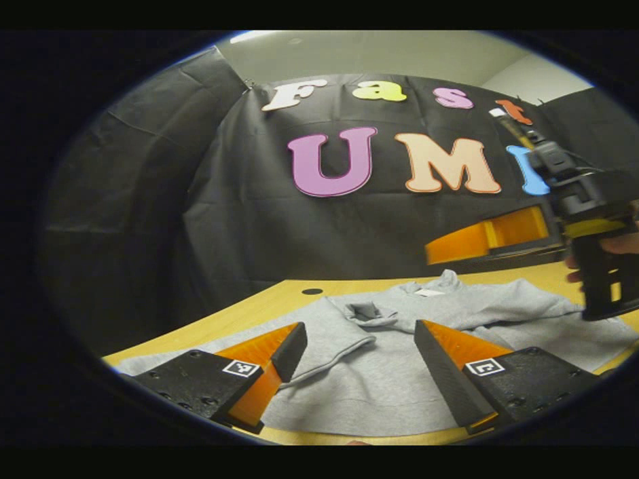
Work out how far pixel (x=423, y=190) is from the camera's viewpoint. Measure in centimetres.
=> 57.1 cm
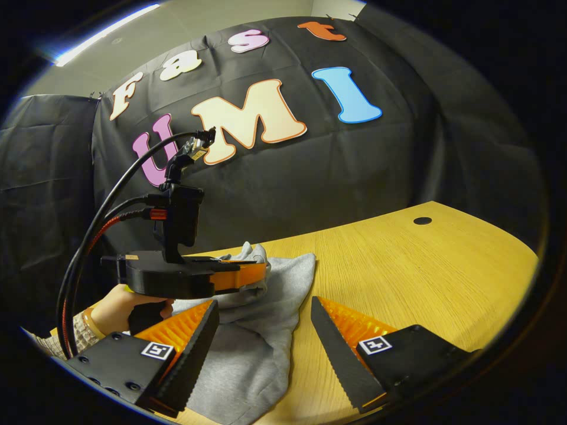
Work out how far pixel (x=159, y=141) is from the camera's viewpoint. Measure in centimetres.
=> 62.9 cm
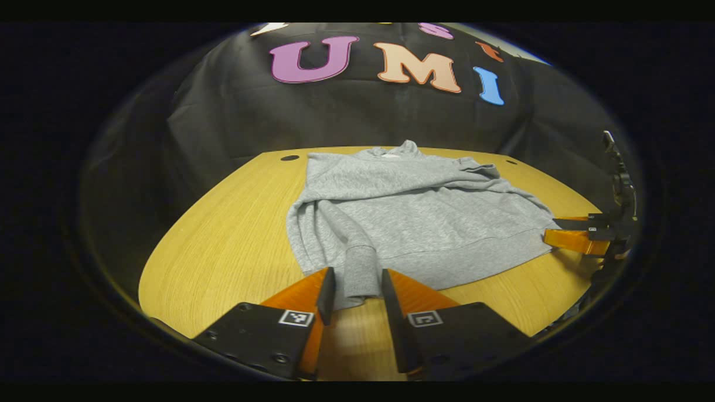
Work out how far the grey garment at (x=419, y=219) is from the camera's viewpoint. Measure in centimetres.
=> 22.0 cm
